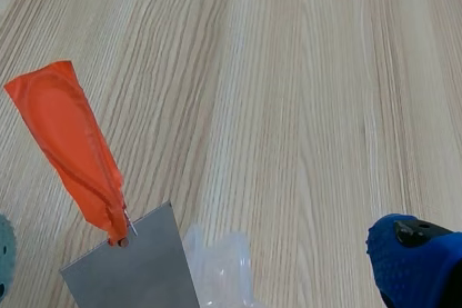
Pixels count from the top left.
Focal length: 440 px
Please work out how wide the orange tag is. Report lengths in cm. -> ~1.7 centimeters
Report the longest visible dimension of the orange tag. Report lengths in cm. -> ~5.3 centimeters
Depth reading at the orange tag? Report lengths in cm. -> ~11.7 centimeters
